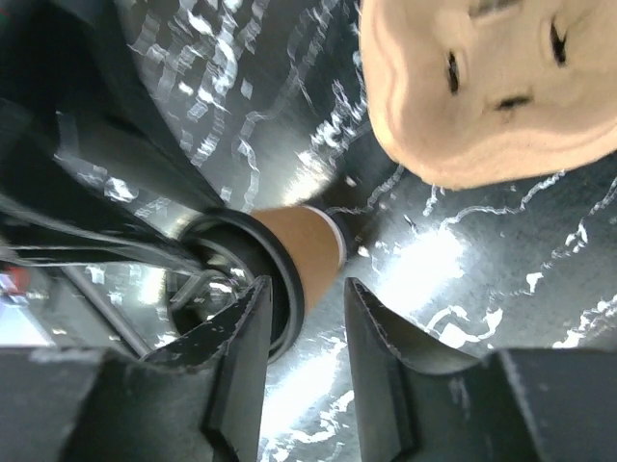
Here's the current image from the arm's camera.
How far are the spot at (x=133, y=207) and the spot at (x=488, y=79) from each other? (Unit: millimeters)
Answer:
319 mm
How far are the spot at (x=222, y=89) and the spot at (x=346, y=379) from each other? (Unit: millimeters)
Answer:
242 mm
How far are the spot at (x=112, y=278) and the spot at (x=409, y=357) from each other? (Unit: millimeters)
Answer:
413 mm
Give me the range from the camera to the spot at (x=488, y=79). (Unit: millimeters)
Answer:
178 mm
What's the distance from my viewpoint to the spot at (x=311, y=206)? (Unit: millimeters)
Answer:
271 mm
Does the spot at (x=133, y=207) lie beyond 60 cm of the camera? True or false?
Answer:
false
